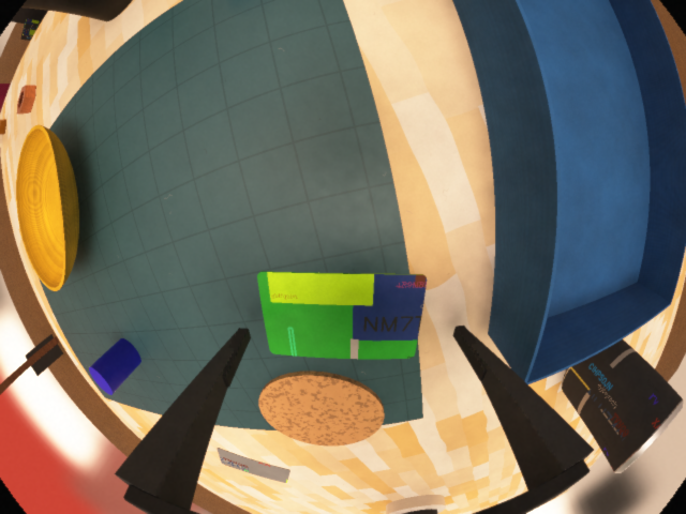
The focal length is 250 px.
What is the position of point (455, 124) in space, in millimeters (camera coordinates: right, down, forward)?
(51, -61, 98)

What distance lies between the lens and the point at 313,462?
0.19m

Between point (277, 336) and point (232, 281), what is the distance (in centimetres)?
4.1

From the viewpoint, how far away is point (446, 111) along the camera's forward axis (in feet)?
0.32

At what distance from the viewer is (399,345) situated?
0.442 ft

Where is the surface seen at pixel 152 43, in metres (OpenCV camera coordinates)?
(-0.115, -0.130, 0.082)

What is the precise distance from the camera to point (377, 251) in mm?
118

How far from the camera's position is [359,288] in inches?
4.89

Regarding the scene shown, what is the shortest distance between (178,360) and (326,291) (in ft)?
0.45

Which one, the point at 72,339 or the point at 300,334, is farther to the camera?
the point at 72,339

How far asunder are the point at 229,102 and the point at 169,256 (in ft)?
0.30

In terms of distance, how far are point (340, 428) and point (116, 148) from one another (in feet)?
0.82

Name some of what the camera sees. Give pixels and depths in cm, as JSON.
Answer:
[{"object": "bowl", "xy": [65, 207], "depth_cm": 8.9}, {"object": "cylinder", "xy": [115, 365], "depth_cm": 13.1}, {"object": "card", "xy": [342, 314], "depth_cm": 13.0}, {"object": "coaster", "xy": [322, 408], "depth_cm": 15.2}]

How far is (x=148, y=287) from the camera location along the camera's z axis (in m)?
0.14

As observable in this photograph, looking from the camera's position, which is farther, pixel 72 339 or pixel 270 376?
pixel 72 339

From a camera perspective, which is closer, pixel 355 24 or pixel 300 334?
pixel 355 24

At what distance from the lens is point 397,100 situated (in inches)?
3.78

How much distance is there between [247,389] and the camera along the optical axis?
0.515 feet
